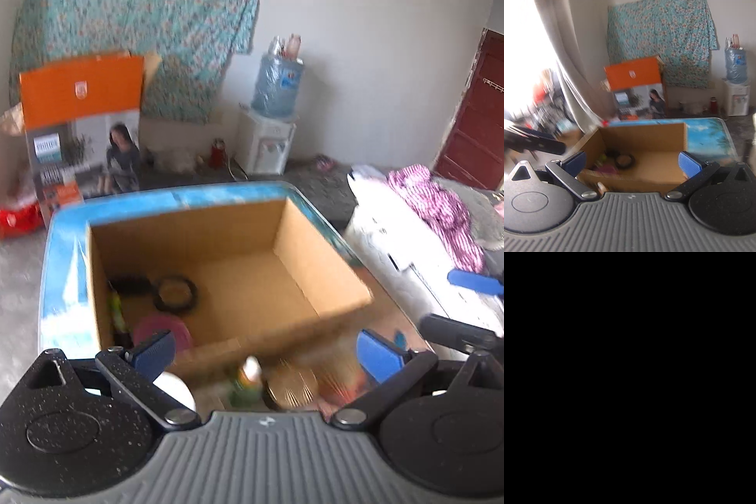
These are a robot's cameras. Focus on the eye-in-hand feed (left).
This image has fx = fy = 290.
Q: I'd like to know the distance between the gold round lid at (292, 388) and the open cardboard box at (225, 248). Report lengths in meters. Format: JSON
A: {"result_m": 0.261}
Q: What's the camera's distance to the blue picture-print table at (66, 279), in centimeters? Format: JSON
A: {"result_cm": 40.5}
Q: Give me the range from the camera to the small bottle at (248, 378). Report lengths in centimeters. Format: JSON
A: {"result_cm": 26.6}
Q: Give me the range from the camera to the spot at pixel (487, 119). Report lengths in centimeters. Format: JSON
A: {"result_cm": 190.0}
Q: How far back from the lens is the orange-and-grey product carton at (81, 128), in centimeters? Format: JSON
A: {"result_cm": 84.0}
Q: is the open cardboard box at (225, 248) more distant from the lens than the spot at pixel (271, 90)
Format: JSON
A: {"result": false}
